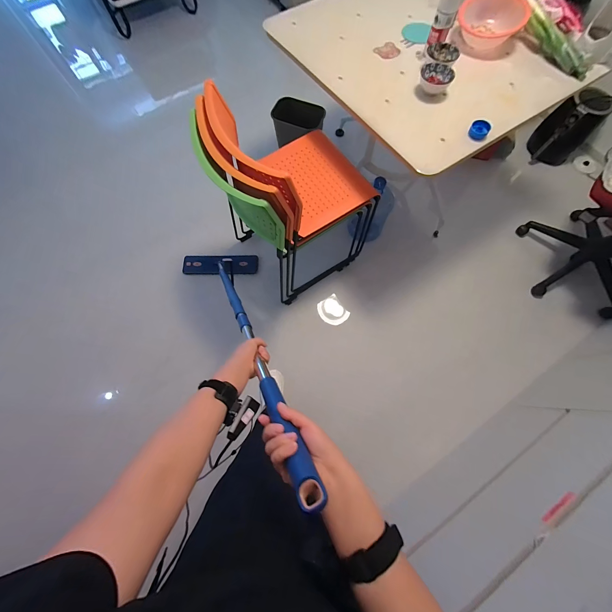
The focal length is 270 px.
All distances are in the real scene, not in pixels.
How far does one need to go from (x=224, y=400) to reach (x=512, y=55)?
148.7cm

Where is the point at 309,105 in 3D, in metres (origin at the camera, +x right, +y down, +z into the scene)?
(0.017, -1.092, 1.449)

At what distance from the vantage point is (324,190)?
3.567 ft

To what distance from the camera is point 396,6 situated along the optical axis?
1.07 m

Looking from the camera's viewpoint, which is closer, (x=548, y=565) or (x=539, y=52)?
(x=548, y=565)

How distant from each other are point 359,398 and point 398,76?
1468 mm

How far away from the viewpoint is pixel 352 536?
0.29 meters

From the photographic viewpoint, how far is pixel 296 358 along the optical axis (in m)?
1.55

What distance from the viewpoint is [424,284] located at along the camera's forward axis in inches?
89.12

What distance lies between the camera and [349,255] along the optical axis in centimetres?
146.5

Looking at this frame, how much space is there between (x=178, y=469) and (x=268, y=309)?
3.894 feet

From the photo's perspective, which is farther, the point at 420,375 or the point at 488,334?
the point at 488,334

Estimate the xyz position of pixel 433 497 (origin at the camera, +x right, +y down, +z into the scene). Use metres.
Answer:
(0.552, 0.827, 1.148)

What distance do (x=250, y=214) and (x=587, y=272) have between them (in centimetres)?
182.6

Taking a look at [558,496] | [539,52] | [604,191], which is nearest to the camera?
[558,496]

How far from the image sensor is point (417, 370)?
4.671 ft

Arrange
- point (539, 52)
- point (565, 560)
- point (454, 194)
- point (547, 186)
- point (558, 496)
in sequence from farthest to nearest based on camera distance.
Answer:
point (454, 194), point (547, 186), point (539, 52), point (558, 496), point (565, 560)

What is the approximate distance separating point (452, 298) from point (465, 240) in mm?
460

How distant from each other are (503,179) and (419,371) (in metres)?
1.49

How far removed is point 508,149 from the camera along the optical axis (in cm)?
168.7

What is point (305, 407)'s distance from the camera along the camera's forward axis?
60.41 inches

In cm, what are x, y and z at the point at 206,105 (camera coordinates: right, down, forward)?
(-28.8, -57.9, 76.8)
